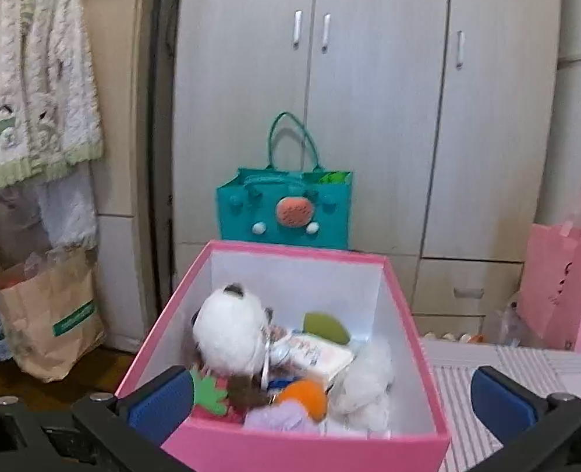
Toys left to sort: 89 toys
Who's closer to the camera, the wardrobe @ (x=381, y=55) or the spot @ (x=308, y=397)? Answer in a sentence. For the wardrobe @ (x=381, y=55) versus the spot @ (x=308, y=397), closer to the camera is the spot @ (x=308, y=397).
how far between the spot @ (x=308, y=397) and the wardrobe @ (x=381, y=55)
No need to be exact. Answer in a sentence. From the spot @ (x=308, y=397) to the wardrobe @ (x=381, y=55) it is 94 centimeters.
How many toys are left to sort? There are 89 toys left to sort.
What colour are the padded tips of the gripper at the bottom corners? Dark blue
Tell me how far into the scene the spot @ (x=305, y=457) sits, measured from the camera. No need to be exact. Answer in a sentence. The z-distance from the camera to the spot @ (x=305, y=457) is 23 centimeters.
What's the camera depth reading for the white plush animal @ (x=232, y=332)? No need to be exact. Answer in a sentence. Along the camera's viewing axis, the white plush animal @ (x=232, y=332) is 37 centimeters out.
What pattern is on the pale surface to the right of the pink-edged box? Thin stripes
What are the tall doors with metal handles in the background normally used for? Closing off cupboard storage
